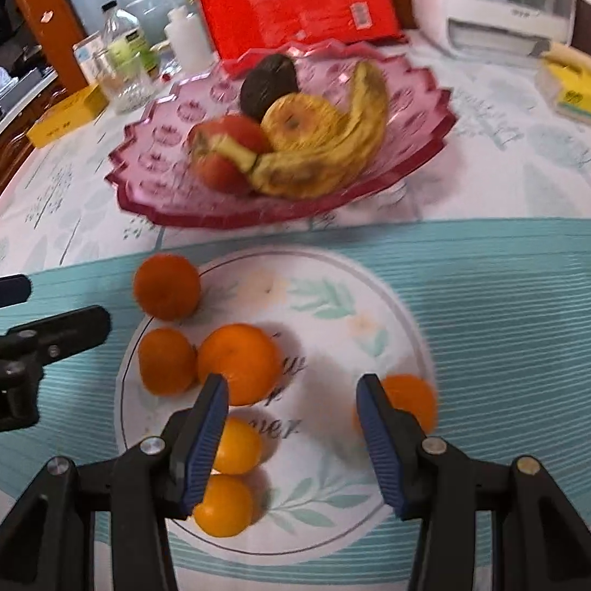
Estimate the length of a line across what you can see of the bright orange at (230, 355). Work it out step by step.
Actual size ≈ 4.4 cm
Edge pixels: (206, 338), (273, 387)
Apparent size = √((273 - 206)² + (387 - 338)²) = 83 px
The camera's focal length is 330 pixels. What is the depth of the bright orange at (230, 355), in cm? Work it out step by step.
Depth = focal length × actual size / apparent size = 330 × 4.4 / 83 = 17.5 cm
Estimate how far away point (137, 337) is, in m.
0.219
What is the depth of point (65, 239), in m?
0.298
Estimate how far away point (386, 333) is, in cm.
18.9
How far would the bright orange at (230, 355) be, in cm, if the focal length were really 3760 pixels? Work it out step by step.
Depth = focal length × actual size / apparent size = 3760 × 4.4 / 83 = 199.3 cm
